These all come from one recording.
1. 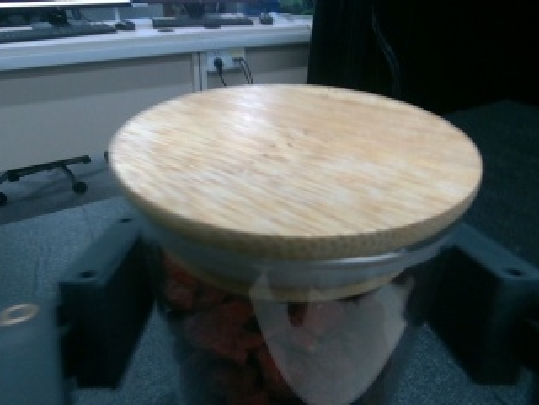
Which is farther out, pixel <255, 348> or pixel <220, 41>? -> pixel <220, 41>
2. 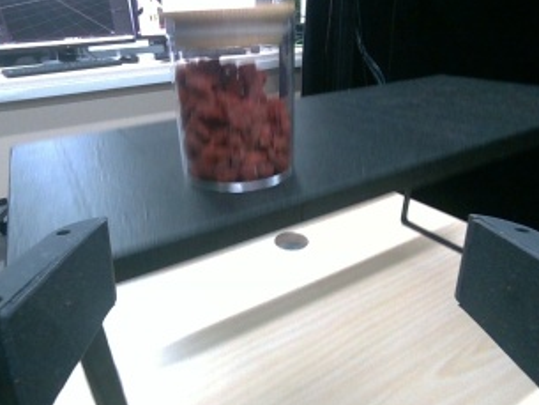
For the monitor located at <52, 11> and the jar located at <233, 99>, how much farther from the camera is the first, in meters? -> 1.32 metres
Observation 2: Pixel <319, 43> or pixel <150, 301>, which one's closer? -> pixel <150, 301>
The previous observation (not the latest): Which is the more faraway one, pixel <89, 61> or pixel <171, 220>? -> pixel <89, 61>
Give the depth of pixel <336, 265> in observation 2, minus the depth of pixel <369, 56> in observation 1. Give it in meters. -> -0.88 metres
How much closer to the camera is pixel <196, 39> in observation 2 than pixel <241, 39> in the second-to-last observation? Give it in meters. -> 1.34 metres
